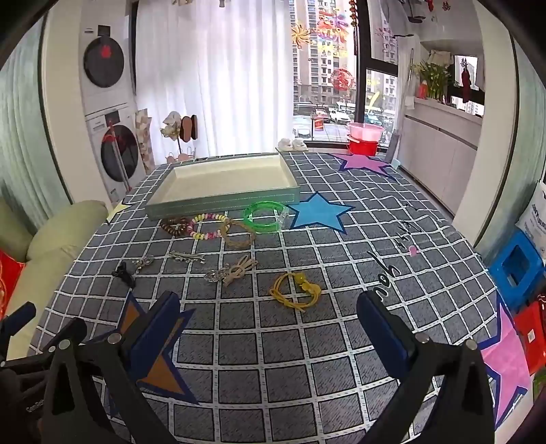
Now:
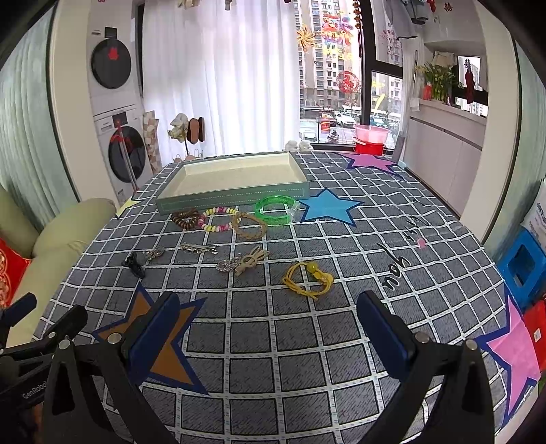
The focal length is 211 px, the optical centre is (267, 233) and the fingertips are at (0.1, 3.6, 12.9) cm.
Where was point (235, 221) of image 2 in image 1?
[224, 228]
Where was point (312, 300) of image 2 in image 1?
[299, 312]
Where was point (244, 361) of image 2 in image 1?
[232, 373]
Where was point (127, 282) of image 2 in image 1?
[118, 291]
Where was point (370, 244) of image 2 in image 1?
[360, 252]
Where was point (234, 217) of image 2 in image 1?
[223, 224]
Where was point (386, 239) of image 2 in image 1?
[377, 247]
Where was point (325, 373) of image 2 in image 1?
[311, 385]
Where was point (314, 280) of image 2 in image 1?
[301, 291]
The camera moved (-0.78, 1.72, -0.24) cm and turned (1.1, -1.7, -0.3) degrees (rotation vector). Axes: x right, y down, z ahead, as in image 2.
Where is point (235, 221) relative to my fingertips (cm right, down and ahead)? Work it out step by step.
Match in image 1: (224, 228)
Lens distortion: small
Corrected for the turn = (224, 228) rotated by (-1.1, 1.7, 0.3) degrees = (231, 232)
Disparity in y = 232 - 221 = 11 px
Pixels from centre = 232 - 233 = -1 px
Depth = (focal length * move down - pixels from centre * move ahead) / disparity = (211 * 1.72 - (-1) * (-0.24)) / 11 = (362.92 - 0.24) / 11 = 362.68 / 11 = 33.0 cm
Right of the camera = (x - centre x) * depth / focal length = (235 - 267) * 33.0 / 211 = -5.0 cm
Down from the camera = (y - centre y) * depth / focal length = (221 - 233) * 33.0 / 211 = -1.9 cm
Offset = (right, down, depth) - fingertips = (-5.0, -1.9, 33.0) - (0.1, 3.6, 12.9) = (-5.1, -5.5, 20.1) cm
If I closed now, would that point be between the fingertips? no
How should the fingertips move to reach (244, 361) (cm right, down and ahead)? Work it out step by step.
Match in image 1: (232, 373)
Lens distortion: too large to triangulate
Depth by eye: about 16.1 cm
Right of the camera: about -2.0 cm
Down from the camera: about 11.4 cm
Offset = (right, down, depth) - fingertips = (-2.0, 11.4, 16.1) - (0.1, 3.6, 12.9) = (-2.1, 7.8, 3.2) cm
If I closed now, would that point be between the fingertips? no
